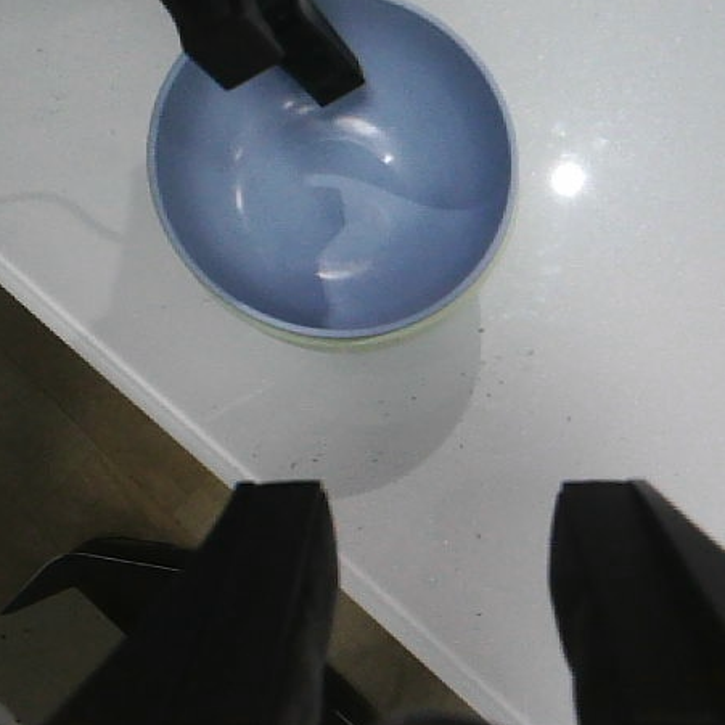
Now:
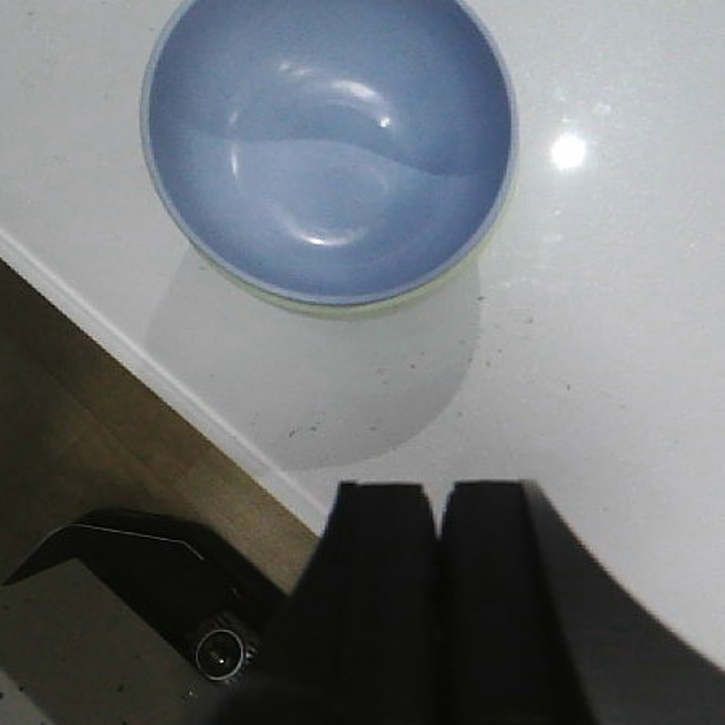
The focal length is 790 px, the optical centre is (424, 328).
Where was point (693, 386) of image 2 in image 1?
[692, 418]
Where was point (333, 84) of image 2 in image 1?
[336, 121]
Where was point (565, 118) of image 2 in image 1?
[563, 152]
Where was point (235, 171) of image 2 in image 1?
[239, 206]
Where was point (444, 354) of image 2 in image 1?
[445, 386]
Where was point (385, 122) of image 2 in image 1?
[387, 158]
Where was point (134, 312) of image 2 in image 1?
[138, 344]
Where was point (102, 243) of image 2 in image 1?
[107, 275]
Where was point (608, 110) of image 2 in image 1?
[606, 145]
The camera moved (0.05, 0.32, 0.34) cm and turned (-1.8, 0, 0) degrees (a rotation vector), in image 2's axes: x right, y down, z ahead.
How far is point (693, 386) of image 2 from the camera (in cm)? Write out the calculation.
In image 1: (692, 418)
Lens distortion: small
Without the rotation = (692, 418) rotated by (1.8, 0, 0) degrees = (691, 393)
Disparity in y = 393 - 386 = 7 px, too small to triangulate
Estimated depth ≈ 33.2 cm
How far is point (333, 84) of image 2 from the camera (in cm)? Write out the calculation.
In image 1: (336, 121)
Lens distortion: small
Without the rotation = (336, 121) rotated by (1.8, 0, 0) degrees = (335, 94)
Disparity in y = 94 - 84 = 10 px
Pixels from centre = 94 - 328 = -234 px
Depth = (focal length × move down - pixels from centre × move ahead) / disparity = (790 × 0.32 - (-234) × 0.34) / 10 = (252.8 - (-79.56)) / 10 = 332.36 / 10 = 33.2 cm
